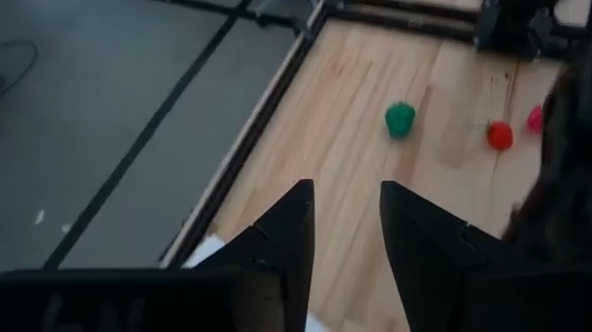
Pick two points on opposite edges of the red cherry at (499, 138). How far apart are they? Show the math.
True size: about 4.6 cm
Endpoints: (499, 121), (499, 150)
Size in pixels = 150 - 121 = 29 px
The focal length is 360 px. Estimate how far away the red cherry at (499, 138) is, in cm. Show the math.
Depth = focal length * true size / size in pixels = 360 * 4.6 / 29 = 57.1 cm
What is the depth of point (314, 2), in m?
2.103
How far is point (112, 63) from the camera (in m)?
2.097
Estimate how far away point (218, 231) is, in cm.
56.8
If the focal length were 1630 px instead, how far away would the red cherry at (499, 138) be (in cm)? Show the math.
Depth = focal length * true size / size in pixels = 1630 * 4.6 / 29 = 258.6 cm
